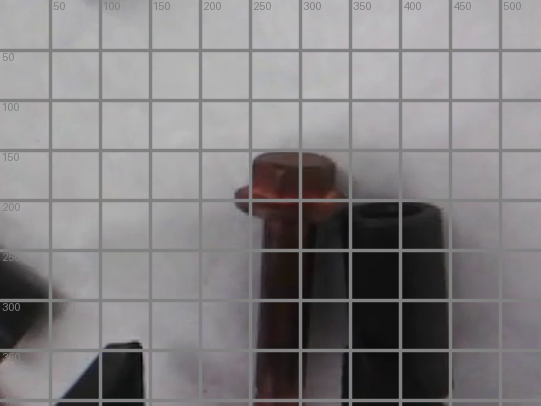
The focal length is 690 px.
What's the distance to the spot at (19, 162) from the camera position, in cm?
13.2
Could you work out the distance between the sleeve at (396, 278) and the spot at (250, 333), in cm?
3.4
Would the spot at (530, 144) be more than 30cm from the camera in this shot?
nope
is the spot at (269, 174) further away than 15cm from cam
nope
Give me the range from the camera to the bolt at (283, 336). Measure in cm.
12.7
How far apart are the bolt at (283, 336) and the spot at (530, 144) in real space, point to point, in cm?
5.8
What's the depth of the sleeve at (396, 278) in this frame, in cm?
12.3
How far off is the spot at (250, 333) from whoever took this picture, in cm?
14.0
